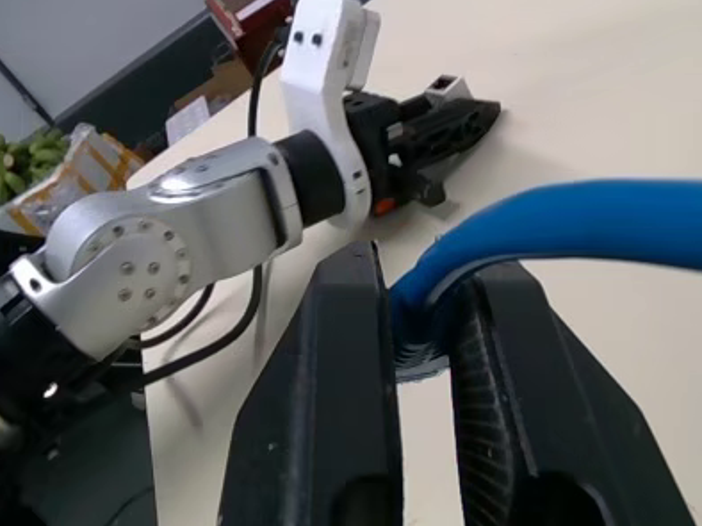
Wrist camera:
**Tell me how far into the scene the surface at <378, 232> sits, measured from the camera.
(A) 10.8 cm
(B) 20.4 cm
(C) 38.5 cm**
C

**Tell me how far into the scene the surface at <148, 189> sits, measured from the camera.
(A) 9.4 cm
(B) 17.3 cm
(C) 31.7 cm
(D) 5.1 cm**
C

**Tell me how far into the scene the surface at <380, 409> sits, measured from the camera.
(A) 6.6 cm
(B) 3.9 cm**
A

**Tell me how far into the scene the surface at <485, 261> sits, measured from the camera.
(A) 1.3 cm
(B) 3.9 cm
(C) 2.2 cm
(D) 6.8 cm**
D

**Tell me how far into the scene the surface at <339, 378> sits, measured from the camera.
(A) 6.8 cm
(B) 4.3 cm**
A

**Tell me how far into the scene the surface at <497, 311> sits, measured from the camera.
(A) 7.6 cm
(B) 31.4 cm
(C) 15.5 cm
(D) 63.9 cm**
A

